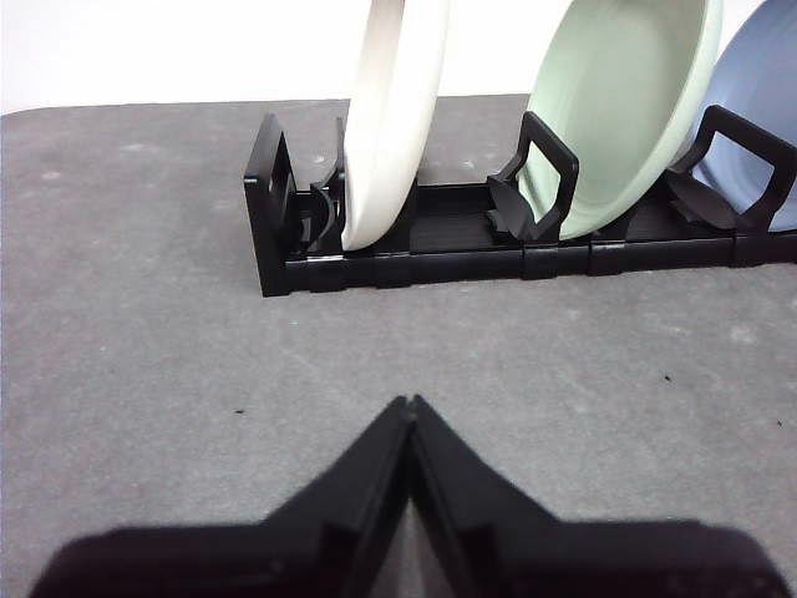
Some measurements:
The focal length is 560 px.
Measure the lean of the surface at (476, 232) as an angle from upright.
90°.

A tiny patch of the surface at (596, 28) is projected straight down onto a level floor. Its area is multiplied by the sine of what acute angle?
13°.

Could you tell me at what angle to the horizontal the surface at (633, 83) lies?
72°.

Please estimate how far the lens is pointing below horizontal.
35°.

